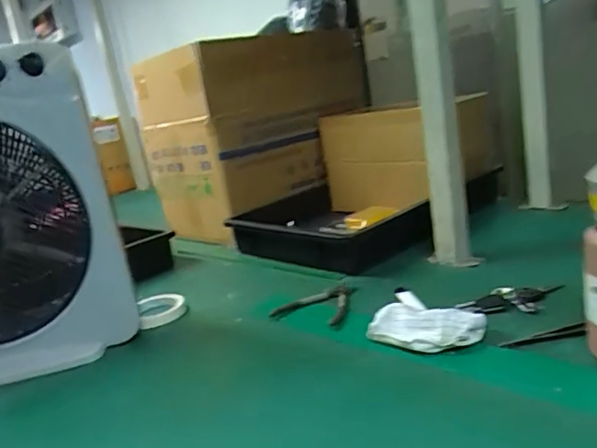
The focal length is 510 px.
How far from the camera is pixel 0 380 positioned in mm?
681

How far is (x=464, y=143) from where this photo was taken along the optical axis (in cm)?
112.2

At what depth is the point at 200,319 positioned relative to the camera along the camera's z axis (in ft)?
2.567

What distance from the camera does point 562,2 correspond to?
1.824 m

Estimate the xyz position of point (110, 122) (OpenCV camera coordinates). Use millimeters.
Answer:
(-732, -396, 2006)

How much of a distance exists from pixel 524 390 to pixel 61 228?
58.4 centimetres

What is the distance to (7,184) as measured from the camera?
25.68 inches

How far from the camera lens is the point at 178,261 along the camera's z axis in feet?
3.680

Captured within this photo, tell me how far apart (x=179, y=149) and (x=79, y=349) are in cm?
55.9

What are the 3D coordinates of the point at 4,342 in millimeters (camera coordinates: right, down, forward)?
(-397, 160, 695)

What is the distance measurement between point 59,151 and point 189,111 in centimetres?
44.4

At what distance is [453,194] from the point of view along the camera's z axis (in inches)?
32.91

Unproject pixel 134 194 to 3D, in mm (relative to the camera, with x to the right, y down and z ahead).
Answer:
(-693, -126, 2175)

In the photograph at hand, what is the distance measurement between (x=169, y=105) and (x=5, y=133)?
0.491 metres

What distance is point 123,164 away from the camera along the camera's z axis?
210.5 centimetres

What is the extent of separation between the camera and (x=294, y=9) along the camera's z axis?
116.1 cm

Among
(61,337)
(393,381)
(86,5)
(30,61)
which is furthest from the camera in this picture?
(86,5)

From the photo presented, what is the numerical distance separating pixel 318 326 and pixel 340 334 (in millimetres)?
33

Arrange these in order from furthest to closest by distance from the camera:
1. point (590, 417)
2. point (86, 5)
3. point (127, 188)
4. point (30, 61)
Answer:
point (127, 188)
point (86, 5)
point (30, 61)
point (590, 417)

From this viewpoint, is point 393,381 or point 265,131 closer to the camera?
point 393,381

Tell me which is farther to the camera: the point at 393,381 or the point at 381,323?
the point at 381,323

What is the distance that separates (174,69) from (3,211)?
472mm

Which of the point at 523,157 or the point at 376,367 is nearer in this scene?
the point at 376,367
